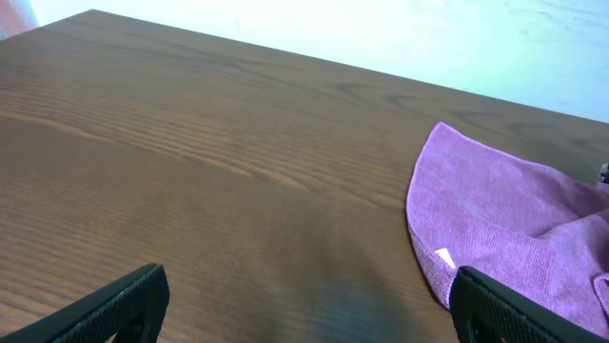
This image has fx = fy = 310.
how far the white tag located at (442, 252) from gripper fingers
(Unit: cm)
~23.4 cm
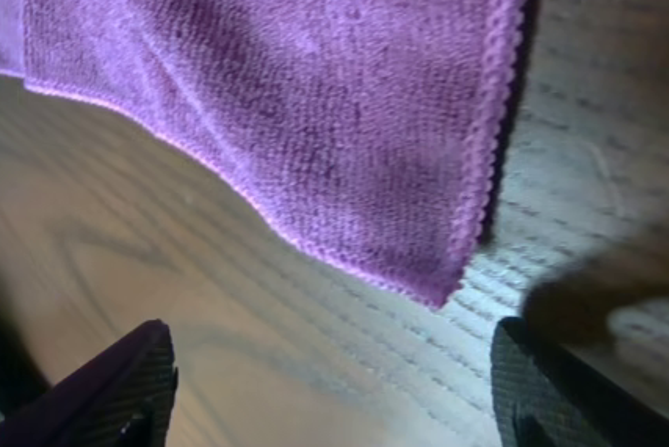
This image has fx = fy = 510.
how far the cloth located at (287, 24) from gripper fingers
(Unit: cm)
~6.7 cm
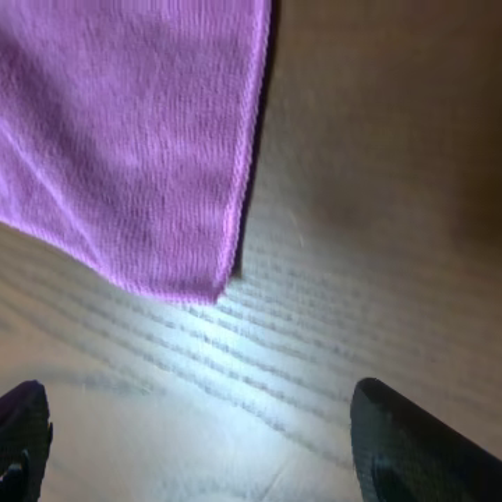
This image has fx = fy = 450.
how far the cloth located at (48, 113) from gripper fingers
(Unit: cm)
~12.2 cm
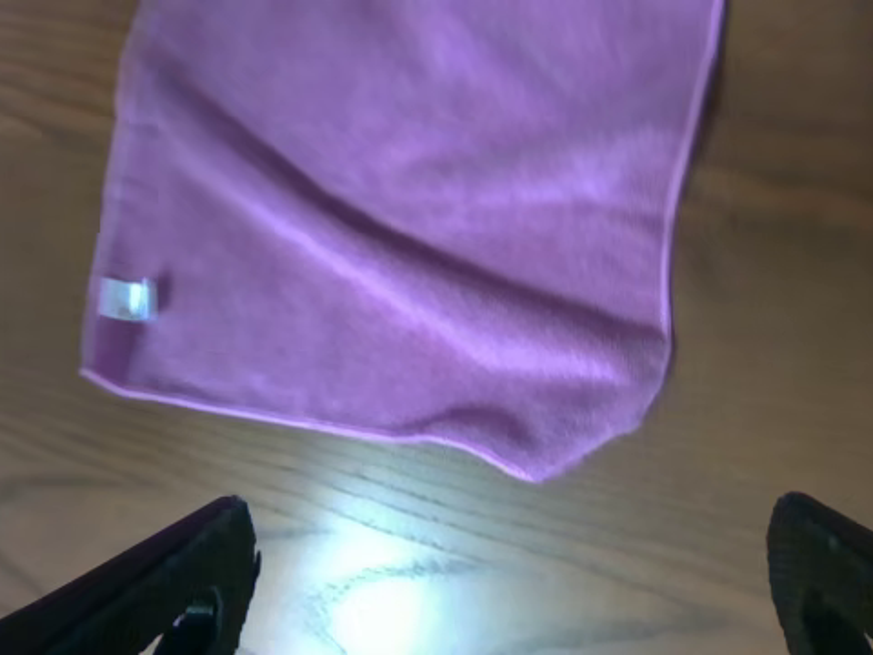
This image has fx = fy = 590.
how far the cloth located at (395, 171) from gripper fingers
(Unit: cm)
~24.0 cm
